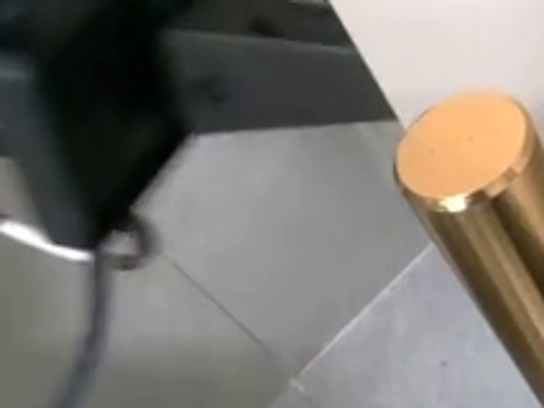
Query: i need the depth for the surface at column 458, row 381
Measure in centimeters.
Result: Roughly 80.6 centimeters.
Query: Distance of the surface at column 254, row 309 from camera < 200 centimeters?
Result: Yes.
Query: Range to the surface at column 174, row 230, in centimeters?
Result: Roughly 66.4 centimeters.
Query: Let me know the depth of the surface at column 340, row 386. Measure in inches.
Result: Roughly 34.2 inches.
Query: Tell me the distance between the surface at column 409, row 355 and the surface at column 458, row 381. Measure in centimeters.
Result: Roughly 5.3 centimeters.
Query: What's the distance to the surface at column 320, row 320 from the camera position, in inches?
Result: Roughly 31.1 inches.
